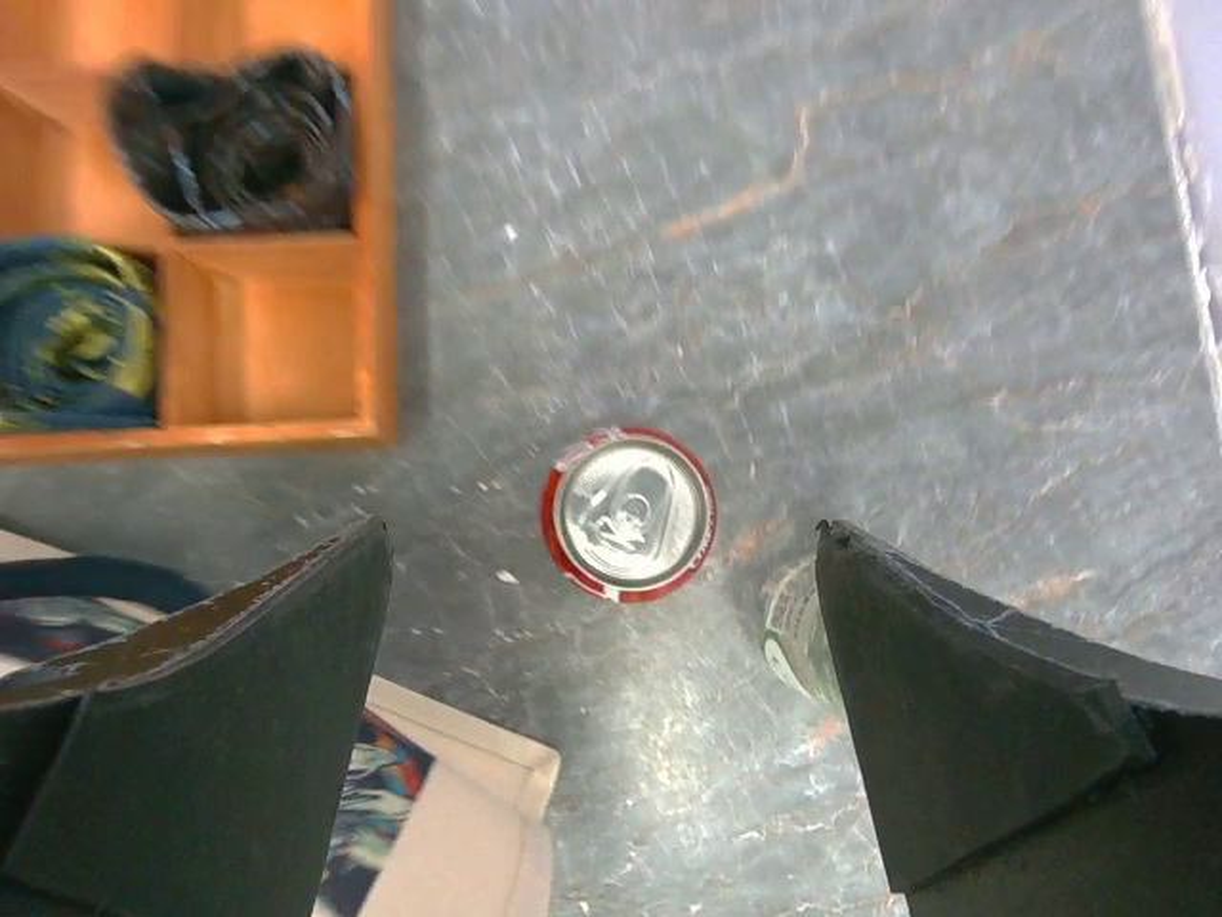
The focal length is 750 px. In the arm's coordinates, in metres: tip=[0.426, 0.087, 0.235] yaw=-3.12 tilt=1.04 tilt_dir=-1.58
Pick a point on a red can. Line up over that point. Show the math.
Red can: at (629, 512)
Spot straight below the gripper: (586, 557)
Offset right in the image ≈ 0.014 m
Offset up in the image ≈ 0.015 m
Image right, in the arm's axes = (cos(yaw), sin(yaw)) = (cos(-3.12), sin(-3.12)) = (-1.000, -0.022)
Image up, in the arm's axes = (-sin(yaw), cos(yaw)) = (0.022, -1.000)
Move = offset right × image right + offset up × image up = 0.014 × (-1.000, -0.022) + 0.015 × (0.022, -1.000) = (-0.014, -0.015) m
New position = tip + move = (0.426, 0.087) + (-0.014, -0.015) = (0.412, 0.072) m
Distance to move = √((-0.014)² + (-0.015)²) = 0.021 m
Already lined up (within 0.02 m)? 0.021 ≥ 0.02, so no
